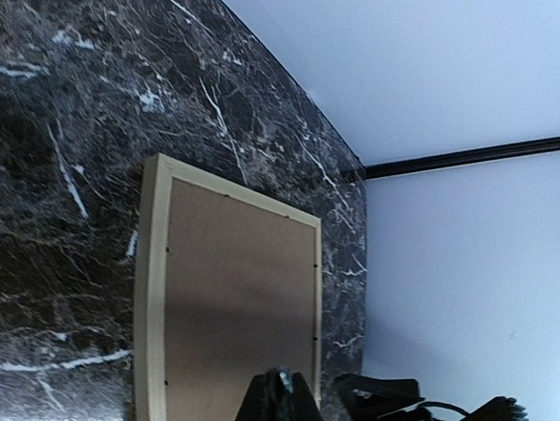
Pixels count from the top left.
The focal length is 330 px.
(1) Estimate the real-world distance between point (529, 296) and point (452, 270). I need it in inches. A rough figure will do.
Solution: 9in or so.
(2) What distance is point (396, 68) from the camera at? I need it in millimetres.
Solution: Roughly 590mm from the viewpoint.
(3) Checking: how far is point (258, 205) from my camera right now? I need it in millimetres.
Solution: Somewhere near 420mm.
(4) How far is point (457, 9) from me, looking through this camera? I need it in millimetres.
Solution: Close to 427mm.
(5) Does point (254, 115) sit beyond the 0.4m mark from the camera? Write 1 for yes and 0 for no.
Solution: 1
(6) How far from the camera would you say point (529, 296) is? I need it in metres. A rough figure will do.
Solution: Somewhere near 0.65m.
